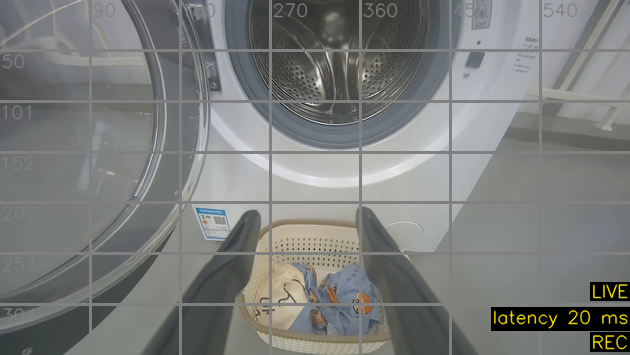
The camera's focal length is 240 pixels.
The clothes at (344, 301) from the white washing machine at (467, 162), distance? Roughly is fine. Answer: 338 mm
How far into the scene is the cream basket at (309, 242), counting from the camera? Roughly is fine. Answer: 535 mm
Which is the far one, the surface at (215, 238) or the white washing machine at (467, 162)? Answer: the surface at (215, 238)
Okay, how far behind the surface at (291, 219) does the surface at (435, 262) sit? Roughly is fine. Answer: 79 mm
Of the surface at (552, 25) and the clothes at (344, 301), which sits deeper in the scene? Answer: the clothes at (344, 301)
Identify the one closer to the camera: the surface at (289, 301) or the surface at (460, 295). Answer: the surface at (289, 301)
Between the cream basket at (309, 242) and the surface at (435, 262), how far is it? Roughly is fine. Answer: 320 mm
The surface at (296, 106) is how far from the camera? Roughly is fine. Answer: 430 mm
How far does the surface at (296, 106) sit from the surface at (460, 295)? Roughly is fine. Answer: 535 mm
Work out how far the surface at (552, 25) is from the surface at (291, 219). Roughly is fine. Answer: 514 mm
